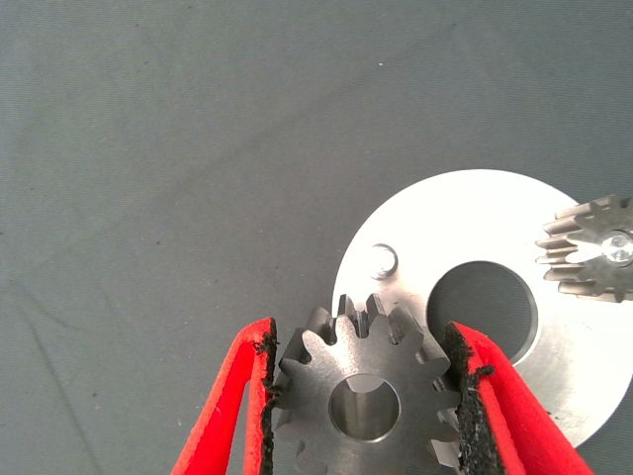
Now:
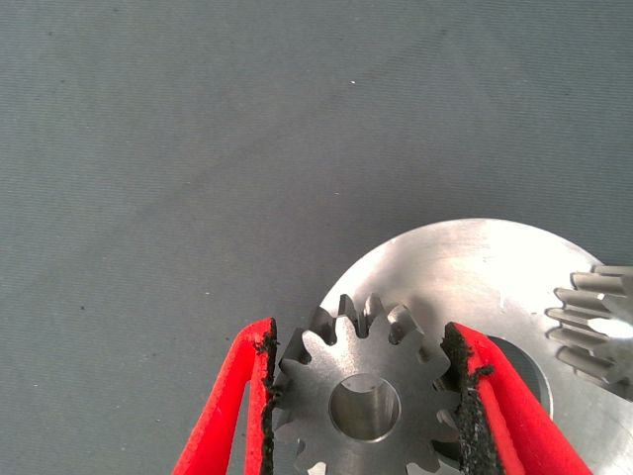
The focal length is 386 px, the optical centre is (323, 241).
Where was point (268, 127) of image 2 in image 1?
[312, 99]
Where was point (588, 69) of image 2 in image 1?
[569, 55]
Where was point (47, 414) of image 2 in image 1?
[129, 329]
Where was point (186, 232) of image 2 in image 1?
[245, 182]
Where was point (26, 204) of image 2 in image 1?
[114, 160]
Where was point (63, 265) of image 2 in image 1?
[144, 209]
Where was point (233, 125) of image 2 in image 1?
[284, 98]
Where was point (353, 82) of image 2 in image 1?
[381, 64]
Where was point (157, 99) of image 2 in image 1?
[223, 77]
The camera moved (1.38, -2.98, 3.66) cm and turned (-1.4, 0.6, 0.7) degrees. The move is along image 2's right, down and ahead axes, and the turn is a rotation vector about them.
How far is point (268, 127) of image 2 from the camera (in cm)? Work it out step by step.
In image 1: (312, 99)
Lens distortion: small
Corrected for the turn = (312, 99) rotated by (1.4, -0.6, -0.7) degrees = (306, 88)
Shift in y = 88 − 127 = -39 px
Pixels from centre = 88 − 241 = -153 px
Depth = (focal length × move down − pixels from centre × move ahead) ÷ shift = (386 × (-2.98) − (-153) × 3.66) ÷ (-39) = (-1150.28 − (-559.98)) ÷ (-39) = -590.3 ÷ (-39) = 15.1 cm
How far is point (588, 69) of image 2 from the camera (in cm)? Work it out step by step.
In image 1: (569, 55)
Lens distortion: small
Corrected for the turn = (569, 55) rotated by (1.4, -0.6, -0.7) degrees = (564, 42)
Shift in y = 42 − 69 = -27 px
Pixels from centre = 42 − 241 = -199 px
Depth = (focal length × move down − pixels from centre × move ahead) ÷ shift = (386 × (-2.98) − (-199) × 3.66) ÷ (-27) = (-1150.28 − (-728.34)) ÷ (-27) = -421.94 ÷ (-27) = 15.6 cm
